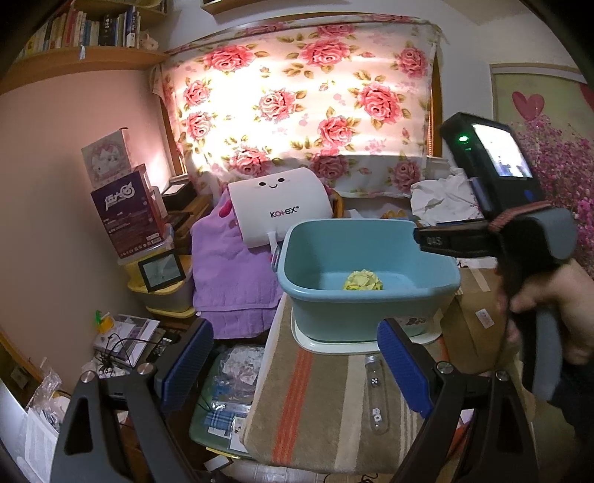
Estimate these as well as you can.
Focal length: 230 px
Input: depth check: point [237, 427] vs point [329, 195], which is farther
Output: Point [329, 195].
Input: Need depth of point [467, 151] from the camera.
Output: Roughly 10.5 centimeters.
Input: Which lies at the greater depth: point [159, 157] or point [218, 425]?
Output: Point [159, 157].
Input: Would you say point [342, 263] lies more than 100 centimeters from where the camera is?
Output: No.
